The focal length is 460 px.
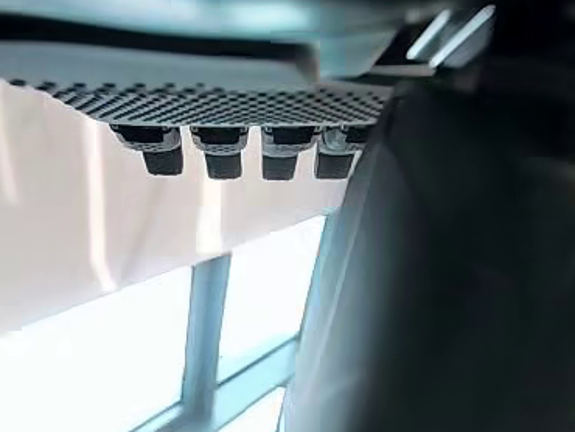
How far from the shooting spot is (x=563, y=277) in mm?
51

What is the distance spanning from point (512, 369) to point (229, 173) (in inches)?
5.55

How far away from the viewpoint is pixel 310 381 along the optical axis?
0.213ft

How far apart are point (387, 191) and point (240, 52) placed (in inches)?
0.95

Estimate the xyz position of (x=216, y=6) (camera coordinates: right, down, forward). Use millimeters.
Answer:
(-7, -22, 50)

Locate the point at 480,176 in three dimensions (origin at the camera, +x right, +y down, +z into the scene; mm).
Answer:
(20, -4, 52)

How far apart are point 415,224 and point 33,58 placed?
0.053 metres

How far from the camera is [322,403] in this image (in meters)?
0.061

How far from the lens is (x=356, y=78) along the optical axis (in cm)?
6.5

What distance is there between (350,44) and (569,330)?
0.129 ft

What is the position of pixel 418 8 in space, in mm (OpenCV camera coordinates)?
(13, -21, 52)

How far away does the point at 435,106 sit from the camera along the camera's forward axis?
0.054m

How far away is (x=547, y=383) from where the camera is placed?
0.052 m

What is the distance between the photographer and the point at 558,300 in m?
0.051

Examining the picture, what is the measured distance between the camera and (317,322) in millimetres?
65

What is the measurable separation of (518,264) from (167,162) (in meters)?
0.120

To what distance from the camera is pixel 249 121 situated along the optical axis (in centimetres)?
9.7
